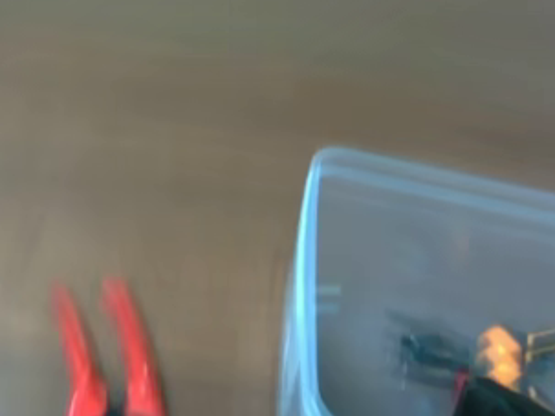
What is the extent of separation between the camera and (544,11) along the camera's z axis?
0.640m

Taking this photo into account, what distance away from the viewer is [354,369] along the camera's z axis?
1.212 ft

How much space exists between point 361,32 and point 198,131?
227 mm

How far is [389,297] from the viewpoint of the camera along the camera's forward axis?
1.377 feet

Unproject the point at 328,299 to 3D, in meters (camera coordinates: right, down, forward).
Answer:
(0.032, 0.060, 0.406)

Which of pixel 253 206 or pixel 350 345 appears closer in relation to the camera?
pixel 350 345

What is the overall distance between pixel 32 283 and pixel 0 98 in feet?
0.699

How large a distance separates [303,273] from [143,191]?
19.9cm

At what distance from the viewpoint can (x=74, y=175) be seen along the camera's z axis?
43.6 centimetres

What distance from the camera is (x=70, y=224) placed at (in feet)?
1.302

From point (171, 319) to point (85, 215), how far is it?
106 mm

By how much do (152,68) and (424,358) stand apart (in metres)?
0.364

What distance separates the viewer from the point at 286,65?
0.634m

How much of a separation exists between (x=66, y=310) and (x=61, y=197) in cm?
10.4

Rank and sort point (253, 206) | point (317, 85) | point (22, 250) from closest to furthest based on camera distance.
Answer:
point (22, 250) < point (253, 206) < point (317, 85)

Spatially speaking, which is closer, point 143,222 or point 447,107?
point 143,222

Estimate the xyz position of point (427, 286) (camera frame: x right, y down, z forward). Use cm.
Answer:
(9.6, 5.2, 41.4)

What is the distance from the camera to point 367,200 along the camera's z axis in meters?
0.367

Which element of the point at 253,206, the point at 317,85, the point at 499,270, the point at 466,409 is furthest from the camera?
the point at 317,85

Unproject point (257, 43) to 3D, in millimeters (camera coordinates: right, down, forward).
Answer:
(-23, -174, 629)

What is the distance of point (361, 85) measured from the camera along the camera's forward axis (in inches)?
25.08

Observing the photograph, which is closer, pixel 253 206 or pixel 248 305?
pixel 248 305

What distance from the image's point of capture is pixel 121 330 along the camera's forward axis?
0.344m
